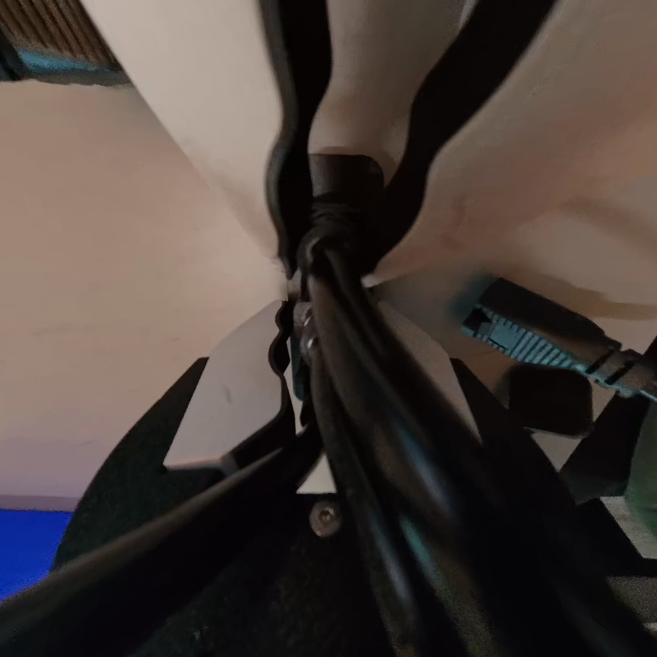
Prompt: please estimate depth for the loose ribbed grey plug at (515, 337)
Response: 121 mm

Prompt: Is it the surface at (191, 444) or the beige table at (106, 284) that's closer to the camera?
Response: the surface at (191, 444)

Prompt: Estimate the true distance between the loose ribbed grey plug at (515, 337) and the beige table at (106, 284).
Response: 207 mm

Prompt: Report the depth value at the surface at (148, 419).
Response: 71 mm

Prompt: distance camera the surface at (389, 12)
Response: 98 mm

